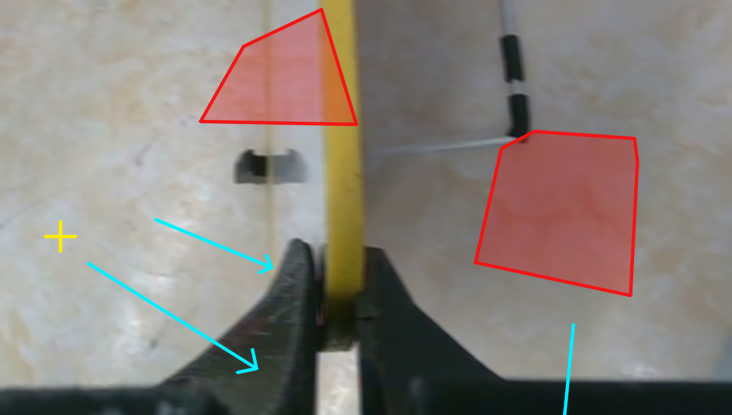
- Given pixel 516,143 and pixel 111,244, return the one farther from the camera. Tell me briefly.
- From the camera's viewpoint, the farther of pixel 516,143 and pixel 111,244 is pixel 111,244.
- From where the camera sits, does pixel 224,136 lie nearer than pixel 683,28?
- Nope
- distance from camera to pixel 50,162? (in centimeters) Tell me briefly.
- Measured from the camera, pixel 50,162 is 47.1 cm away.
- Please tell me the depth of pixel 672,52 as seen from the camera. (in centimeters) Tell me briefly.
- Seen from the camera, pixel 672,52 lies at a depth of 35.7 cm.
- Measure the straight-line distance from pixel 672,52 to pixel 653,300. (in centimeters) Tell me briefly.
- In the real scene, pixel 672,52 and pixel 653,300 are separated by 13.3 cm, point to point.
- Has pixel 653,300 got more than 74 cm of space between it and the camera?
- Nope
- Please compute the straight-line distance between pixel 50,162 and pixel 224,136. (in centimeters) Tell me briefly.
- The vector from pixel 50,162 to pixel 224,136 has a length of 13.8 cm.
